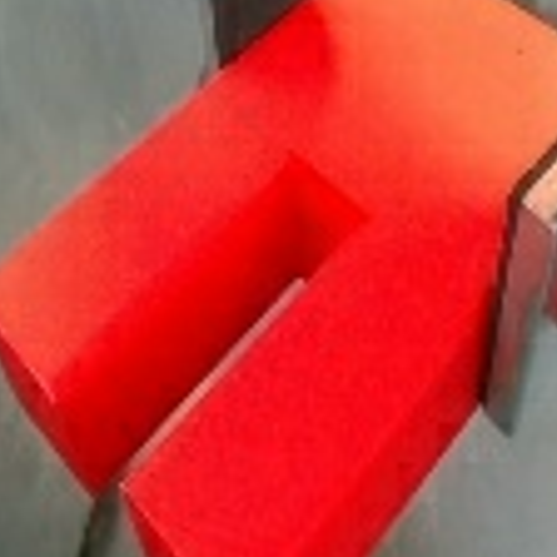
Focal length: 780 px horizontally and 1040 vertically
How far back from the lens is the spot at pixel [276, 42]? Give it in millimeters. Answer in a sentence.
The range from the camera to the spot at pixel [276, 42] is 158 millimeters.
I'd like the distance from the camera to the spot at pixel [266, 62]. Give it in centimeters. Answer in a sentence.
The spot at pixel [266, 62] sits 15.6 centimeters from the camera.
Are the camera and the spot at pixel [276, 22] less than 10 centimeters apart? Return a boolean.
False
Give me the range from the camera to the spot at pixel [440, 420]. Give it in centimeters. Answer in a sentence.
Seen from the camera, the spot at pixel [440, 420] lies at a depth of 12.6 centimeters.
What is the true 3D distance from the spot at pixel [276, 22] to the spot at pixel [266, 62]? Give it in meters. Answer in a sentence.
In the real scene, the spot at pixel [276, 22] and the spot at pixel [266, 62] are separated by 0.012 meters, point to point.
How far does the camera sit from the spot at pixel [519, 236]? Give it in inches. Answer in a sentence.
The spot at pixel [519, 236] has a depth from the camera of 4.3 inches.
